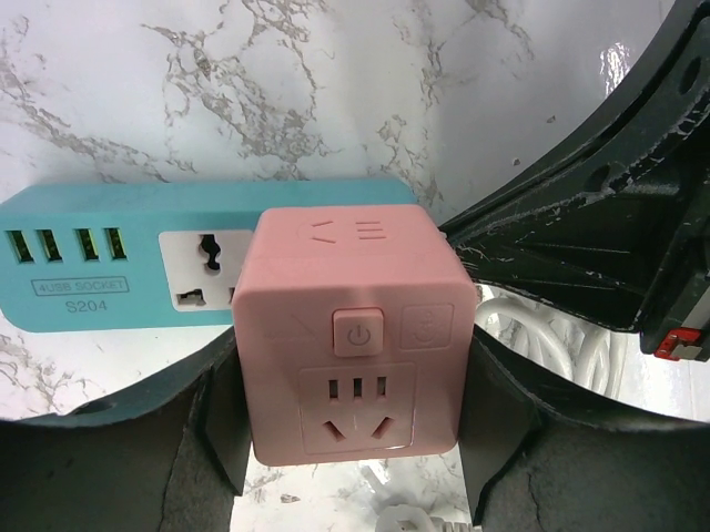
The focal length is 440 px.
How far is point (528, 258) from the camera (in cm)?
16.1
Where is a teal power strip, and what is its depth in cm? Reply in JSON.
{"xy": [87, 265], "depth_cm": 15.3}
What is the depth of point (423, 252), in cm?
11.6
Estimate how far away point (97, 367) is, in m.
0.207
